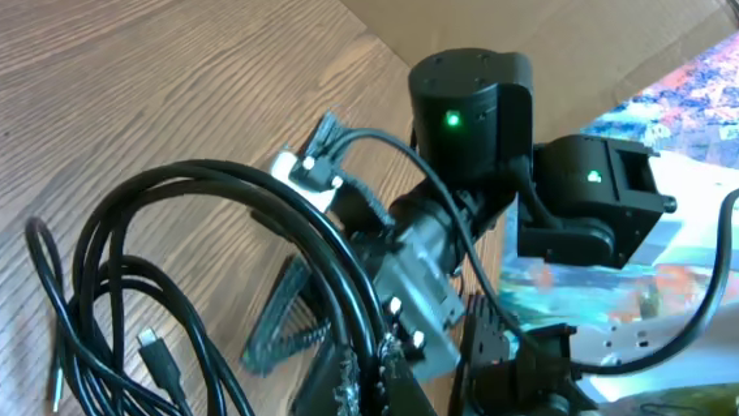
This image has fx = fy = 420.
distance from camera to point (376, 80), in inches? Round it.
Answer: approx. 30 inches
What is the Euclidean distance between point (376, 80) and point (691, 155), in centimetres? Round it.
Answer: approx. 64 centimetres
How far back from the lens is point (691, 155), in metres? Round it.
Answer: approx. 0.83 metres
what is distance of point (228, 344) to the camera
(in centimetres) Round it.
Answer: approx. 39 centimetres
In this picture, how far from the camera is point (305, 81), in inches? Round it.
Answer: approx. 25 inches
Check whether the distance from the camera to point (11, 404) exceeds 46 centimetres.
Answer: no
